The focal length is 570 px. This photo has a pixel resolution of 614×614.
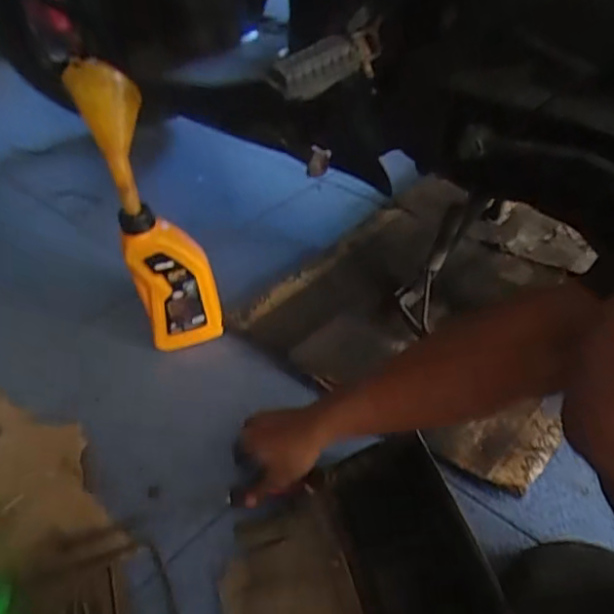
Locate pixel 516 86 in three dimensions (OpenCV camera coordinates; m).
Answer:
(0.183, -0.193, 0.499)

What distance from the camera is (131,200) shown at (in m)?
0.663

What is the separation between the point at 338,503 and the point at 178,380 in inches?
12.06

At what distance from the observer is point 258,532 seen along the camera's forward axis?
1.916 ft

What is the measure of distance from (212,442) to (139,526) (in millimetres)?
136

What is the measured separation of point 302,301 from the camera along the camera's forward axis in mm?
819

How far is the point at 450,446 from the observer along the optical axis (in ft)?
2.081

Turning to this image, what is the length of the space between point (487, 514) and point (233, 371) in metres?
0.369

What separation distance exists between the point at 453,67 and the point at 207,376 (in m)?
0.493

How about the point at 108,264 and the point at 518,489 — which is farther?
the point at 108,264

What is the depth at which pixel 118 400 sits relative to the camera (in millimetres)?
738

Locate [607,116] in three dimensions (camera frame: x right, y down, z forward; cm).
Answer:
(24.6, -15.6, 46.7)

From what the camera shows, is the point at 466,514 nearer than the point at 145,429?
Yes

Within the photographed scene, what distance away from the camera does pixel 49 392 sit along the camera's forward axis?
0.725m

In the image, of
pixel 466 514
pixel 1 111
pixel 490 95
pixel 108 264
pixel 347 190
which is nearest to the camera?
pixel 490 95

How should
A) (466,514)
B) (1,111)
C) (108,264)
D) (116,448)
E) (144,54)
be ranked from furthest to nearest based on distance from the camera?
(1,111) → (108,264) → (144,54) → (116,448) → (466,514)

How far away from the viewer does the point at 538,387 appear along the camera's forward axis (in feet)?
1.390

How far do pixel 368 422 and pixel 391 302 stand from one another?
34.8 centimetres

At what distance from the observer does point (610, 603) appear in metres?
0.481

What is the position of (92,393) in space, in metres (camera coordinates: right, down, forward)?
(-0.279, 0.112, 0.740)

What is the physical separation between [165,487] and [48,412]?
190 millimetres

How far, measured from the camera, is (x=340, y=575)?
21.17 inches

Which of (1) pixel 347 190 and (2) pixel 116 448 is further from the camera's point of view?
(1) pixel 347 190
